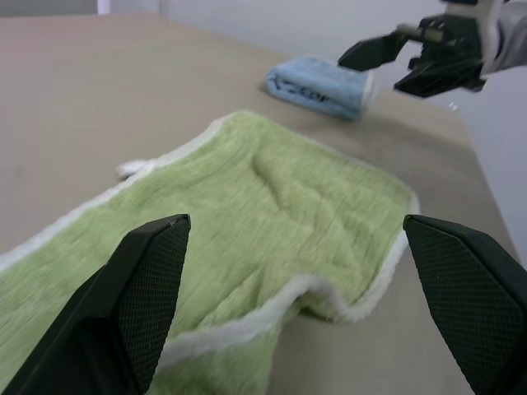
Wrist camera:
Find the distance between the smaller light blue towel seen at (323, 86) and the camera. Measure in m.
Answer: 0.421 m
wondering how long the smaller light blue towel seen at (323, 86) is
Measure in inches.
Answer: 5.5 in
